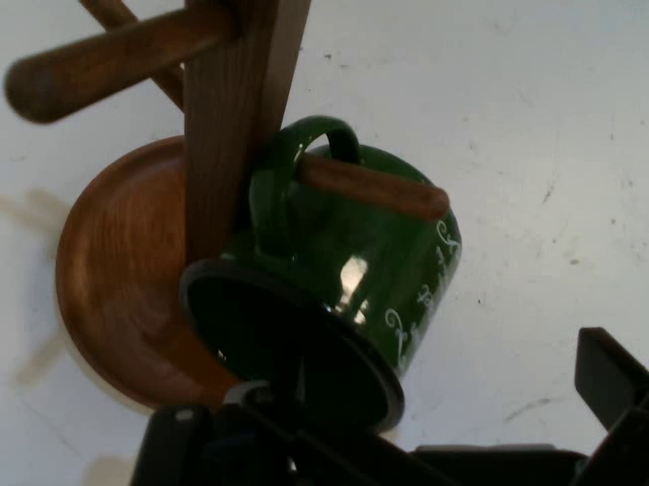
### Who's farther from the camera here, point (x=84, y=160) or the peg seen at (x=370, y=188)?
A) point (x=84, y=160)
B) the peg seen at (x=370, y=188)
A

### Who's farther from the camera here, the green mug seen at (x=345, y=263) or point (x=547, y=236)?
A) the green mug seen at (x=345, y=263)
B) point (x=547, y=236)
B

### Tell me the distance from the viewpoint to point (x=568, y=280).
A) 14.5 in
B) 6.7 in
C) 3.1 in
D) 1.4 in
A

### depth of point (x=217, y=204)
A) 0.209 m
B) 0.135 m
A

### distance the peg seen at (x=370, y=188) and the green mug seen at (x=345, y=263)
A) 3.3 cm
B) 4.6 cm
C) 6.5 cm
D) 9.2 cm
A

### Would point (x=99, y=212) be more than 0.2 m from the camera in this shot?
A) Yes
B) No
A

